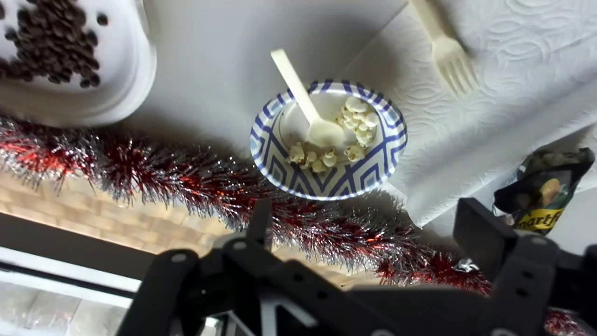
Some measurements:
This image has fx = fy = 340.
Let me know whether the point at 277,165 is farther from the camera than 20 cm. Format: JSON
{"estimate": true}
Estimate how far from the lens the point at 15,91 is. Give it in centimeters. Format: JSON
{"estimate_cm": 32.1}
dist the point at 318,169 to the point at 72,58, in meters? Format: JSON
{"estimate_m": 0.249}
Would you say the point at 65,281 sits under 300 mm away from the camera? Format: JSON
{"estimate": false}
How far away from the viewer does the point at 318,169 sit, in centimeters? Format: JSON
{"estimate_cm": 36.5}
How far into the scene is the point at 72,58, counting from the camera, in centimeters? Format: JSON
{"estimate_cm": 30.1}
